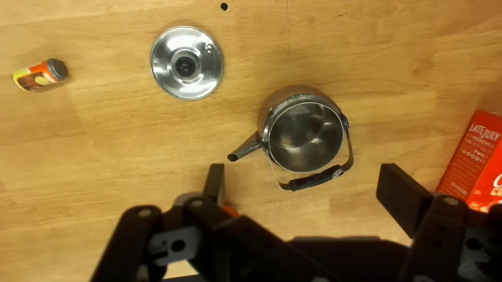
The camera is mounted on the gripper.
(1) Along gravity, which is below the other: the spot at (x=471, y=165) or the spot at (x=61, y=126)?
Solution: The spot at (x=61, y=126) is lower.
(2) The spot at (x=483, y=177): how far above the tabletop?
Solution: Its height is 62 mm.
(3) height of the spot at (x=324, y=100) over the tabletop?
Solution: Its height is 67 mm.
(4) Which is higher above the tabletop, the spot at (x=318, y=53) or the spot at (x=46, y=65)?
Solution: The spot at (x=46, y=65) is higher.
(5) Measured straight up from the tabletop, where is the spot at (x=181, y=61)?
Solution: It's 30 mm up.
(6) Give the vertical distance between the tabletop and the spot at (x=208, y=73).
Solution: It's 15 mm up.
